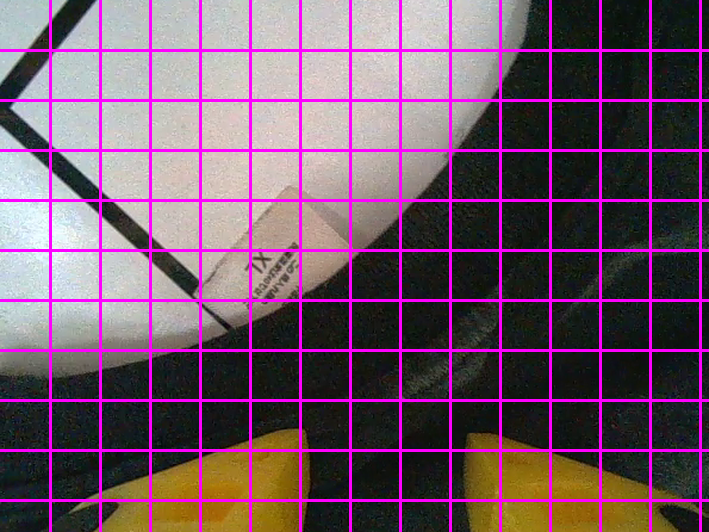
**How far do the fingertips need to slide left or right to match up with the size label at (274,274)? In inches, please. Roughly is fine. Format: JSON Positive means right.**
{"right_in": -1}

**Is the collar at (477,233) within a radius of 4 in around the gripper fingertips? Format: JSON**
{"result": true}

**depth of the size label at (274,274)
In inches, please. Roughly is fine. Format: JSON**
{"result_in": 4}

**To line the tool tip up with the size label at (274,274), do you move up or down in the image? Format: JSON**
{"result": "up"}

